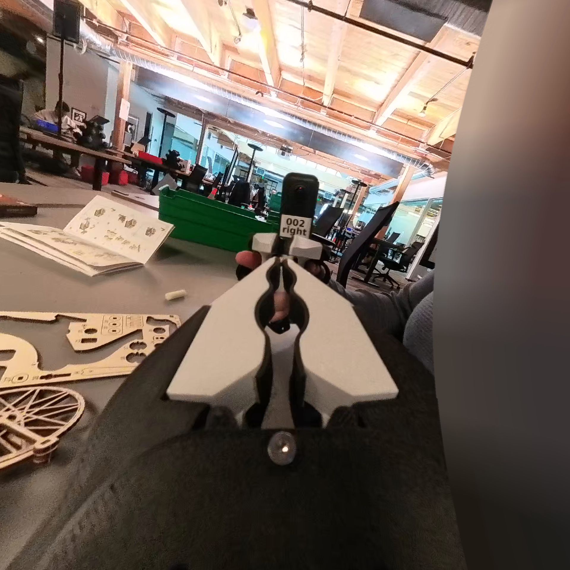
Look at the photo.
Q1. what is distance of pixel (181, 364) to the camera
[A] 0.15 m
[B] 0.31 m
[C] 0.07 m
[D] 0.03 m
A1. C

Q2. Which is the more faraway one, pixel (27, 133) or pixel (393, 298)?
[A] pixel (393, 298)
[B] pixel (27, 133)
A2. B

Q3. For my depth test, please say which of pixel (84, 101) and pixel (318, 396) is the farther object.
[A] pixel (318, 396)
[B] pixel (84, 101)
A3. B

